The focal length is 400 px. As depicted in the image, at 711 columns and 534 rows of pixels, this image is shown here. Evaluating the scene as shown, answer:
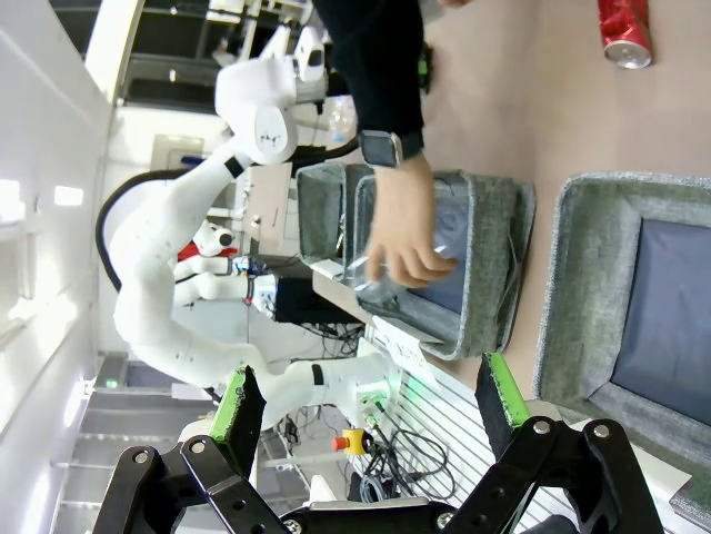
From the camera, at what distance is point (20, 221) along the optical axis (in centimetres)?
245.2

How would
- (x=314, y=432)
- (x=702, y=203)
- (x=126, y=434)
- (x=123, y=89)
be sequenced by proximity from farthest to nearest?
(x=123, y=89), (x=126, y=434), (x=314, y=432), (x=702, y=203)

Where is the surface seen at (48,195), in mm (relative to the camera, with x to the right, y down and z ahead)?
(-2949, -761, 3022)

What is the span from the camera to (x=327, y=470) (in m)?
2.438

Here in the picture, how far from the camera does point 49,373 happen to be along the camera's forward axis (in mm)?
2968

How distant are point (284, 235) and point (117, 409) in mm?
3529

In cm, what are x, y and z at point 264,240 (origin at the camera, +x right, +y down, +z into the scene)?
(-56.9, -21.2, 247.4)

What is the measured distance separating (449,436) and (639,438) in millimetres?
533

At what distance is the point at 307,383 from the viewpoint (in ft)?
3.065

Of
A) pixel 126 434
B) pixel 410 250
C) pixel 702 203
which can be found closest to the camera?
pixel 702 203

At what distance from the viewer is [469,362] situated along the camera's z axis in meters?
0.548

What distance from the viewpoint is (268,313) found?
2013 mm

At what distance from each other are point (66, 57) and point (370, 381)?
4249 mm

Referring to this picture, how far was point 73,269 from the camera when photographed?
3882 millimetres

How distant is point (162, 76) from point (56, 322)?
13.050ft

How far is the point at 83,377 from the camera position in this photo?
402.4cm

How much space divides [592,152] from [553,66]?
5.06 inches

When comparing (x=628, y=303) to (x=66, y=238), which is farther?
(x=66, y=238)

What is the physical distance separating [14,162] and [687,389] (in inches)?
144.91

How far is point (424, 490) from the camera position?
83.5 centimetres

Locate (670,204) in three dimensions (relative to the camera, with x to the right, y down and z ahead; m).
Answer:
(0.272, -0.061, 0.271)

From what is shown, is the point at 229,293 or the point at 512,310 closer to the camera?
the point at 512,310
